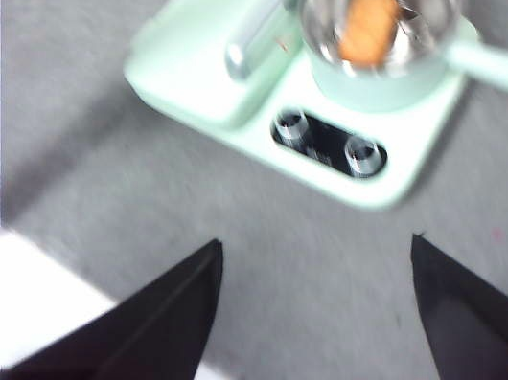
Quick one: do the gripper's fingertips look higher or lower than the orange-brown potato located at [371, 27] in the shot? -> lower
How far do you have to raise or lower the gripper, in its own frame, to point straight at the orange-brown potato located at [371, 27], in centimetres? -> 3.1 cm up
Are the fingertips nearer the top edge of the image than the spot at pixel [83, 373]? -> yes
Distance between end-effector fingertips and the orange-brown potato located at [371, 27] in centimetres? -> 32.9 cm
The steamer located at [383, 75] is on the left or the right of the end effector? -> right
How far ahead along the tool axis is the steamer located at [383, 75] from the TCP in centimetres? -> 28.5 cm
